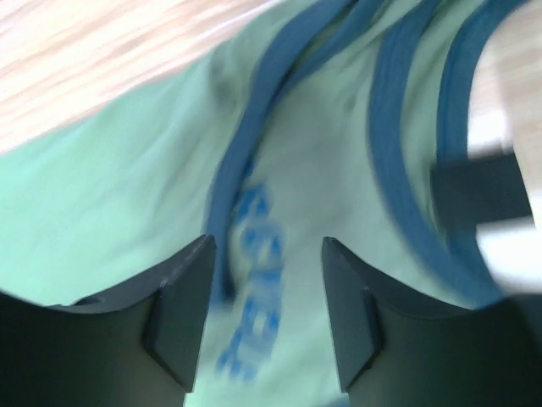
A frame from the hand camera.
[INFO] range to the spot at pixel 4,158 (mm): 259
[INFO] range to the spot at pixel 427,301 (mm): 75
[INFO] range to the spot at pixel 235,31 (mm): 189
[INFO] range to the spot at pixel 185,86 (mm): 204
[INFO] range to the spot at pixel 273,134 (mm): 193
